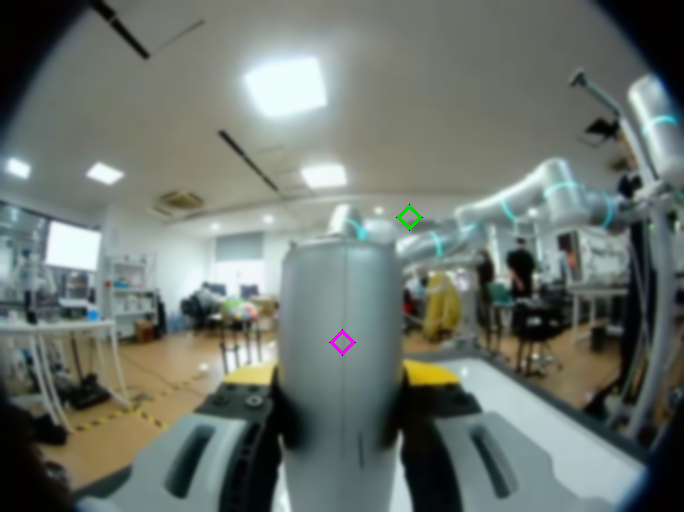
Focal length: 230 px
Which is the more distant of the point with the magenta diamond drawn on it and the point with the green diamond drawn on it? point with the green diamond drawn on it
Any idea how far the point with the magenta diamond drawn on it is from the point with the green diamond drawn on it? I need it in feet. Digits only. 17.5
